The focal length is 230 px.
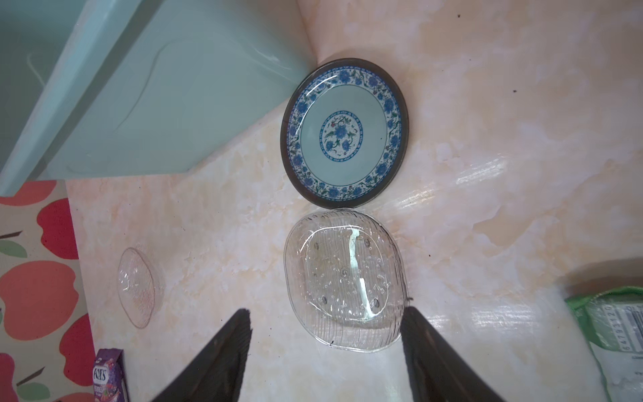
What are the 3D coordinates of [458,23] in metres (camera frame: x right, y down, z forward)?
(0.122, -0.144, 0.205)

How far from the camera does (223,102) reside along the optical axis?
0.24 metres

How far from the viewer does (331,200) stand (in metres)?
0.26

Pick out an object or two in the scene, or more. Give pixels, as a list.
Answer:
- clear glass plate (344, 278)

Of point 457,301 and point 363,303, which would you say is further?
point 363,303

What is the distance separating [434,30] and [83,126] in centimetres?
32.6

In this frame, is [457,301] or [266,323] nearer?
[457,301]

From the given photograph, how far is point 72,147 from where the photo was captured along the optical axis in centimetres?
21.4

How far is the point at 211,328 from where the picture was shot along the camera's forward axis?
383mm

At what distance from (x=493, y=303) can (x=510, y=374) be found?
0.191 feet

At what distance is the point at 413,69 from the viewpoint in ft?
0.73

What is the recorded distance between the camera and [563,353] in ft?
0.60

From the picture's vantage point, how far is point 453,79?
0.684ft

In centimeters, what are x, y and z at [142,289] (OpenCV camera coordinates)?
(-39.3, 19.6, 48.1)

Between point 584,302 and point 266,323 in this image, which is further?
point 266,323

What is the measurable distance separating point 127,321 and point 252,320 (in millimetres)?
405

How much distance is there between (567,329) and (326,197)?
0.757 feet

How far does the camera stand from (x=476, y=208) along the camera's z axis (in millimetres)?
204
